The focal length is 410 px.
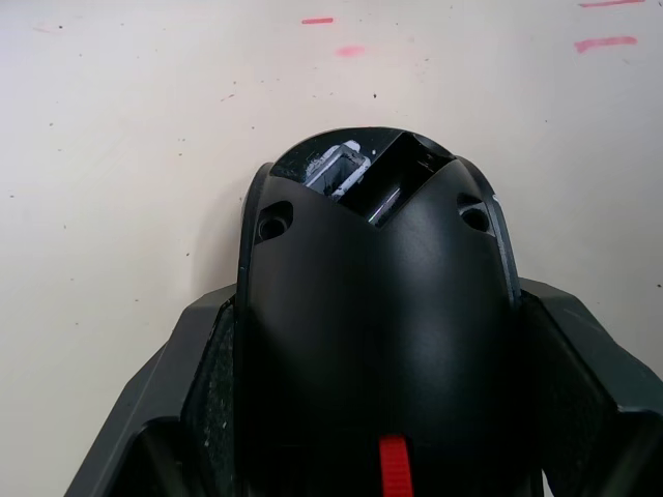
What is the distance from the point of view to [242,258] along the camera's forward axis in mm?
85

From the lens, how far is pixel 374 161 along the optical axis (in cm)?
9.9

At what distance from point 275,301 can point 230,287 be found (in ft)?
0.059

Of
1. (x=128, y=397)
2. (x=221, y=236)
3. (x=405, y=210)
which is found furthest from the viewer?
(x=221, y=236)

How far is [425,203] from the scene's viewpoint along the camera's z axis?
85 millimetres

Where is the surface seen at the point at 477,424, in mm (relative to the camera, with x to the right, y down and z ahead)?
(25, 30, 70)

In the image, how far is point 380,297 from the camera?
7.6 cm

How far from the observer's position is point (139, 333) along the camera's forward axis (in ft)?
0.348

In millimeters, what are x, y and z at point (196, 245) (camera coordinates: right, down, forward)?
(-39, -1, 117)

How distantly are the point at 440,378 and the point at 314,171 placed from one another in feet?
0.172

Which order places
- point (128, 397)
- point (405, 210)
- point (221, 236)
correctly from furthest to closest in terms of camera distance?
1. point (221, 236)
2. point (405, 210)
3. point (128, 397)

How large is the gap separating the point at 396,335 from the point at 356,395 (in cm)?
1.2

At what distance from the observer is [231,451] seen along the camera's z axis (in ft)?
0.229

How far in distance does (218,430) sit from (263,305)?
0.023 metres

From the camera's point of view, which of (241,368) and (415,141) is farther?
(415,141)

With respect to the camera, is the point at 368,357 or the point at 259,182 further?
the point at 259,182

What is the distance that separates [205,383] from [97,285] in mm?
69

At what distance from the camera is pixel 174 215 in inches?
4.78

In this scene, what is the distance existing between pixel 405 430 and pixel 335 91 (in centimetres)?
11.1

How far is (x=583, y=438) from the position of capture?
6.0cm

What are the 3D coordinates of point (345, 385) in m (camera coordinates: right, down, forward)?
(0.002, 0.024, 0.071)

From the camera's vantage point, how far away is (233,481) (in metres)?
0.069
